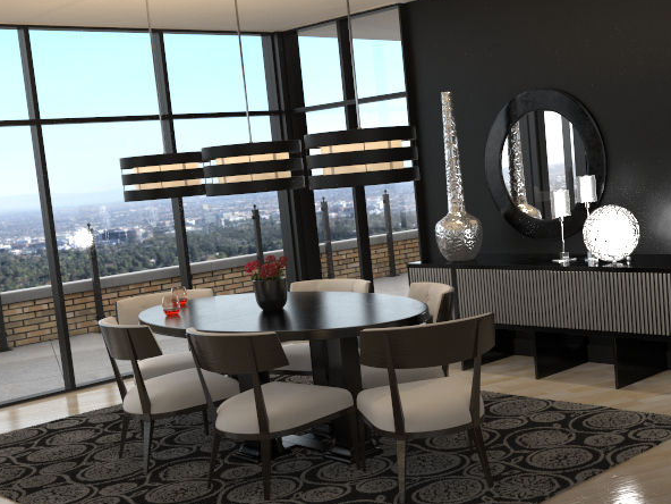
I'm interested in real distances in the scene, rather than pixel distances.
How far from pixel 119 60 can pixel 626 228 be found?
4.27 metres

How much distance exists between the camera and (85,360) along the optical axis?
792 centimetres

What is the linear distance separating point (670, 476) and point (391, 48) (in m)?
4.61

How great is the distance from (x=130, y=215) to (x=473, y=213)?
2.73 m

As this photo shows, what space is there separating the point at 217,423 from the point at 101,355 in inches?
133

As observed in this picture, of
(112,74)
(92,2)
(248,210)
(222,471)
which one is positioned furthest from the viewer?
(248,210)

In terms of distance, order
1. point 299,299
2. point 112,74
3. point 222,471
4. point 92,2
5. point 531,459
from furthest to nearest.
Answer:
1. point 112,74
2. point 92,2
3. point 299,299
4. point 222,471
5. point 531,459

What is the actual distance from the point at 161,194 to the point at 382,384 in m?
1.77

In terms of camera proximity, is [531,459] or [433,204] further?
[433,204]

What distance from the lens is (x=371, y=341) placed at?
172 inches

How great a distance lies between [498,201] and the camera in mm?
7342

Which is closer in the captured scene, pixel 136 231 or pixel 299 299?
pixel 299 299

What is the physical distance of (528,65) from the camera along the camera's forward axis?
7.01 metres

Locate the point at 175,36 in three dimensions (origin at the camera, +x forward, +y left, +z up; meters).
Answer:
(8.41, 1.30, 1.76)

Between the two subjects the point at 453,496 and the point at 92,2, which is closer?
the point at 453,496

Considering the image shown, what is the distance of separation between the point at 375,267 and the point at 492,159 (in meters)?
1.64

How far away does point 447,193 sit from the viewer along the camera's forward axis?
777cm

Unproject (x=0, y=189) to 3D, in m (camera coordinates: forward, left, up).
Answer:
(7.52, 2.41, 0.45)

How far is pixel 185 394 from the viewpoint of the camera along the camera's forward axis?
5.34 meters

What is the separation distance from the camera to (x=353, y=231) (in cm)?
866

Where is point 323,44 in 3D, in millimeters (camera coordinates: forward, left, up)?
(8633, 94, 1762)

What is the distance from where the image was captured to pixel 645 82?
630 cm

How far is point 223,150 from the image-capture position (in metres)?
5.31
